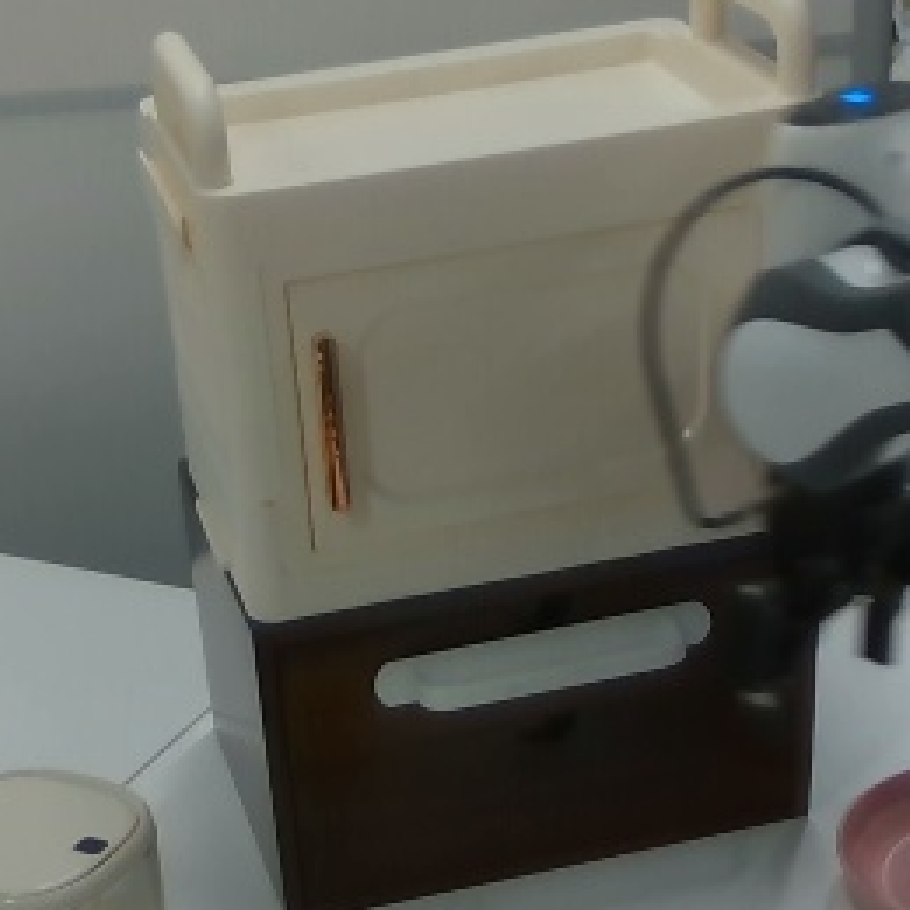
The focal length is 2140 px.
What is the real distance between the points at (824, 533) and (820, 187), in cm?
19.2
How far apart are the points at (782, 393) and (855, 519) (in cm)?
19.2
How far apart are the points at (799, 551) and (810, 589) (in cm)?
2.4
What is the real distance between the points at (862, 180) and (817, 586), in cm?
23.4
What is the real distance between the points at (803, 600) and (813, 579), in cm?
1.3
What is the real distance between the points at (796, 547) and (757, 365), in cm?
20.8
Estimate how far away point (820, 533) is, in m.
1.119
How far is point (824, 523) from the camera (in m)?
1.114
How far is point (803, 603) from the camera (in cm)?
115.2
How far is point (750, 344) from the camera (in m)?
0.944
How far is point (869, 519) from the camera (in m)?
1.112
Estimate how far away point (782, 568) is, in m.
1.148
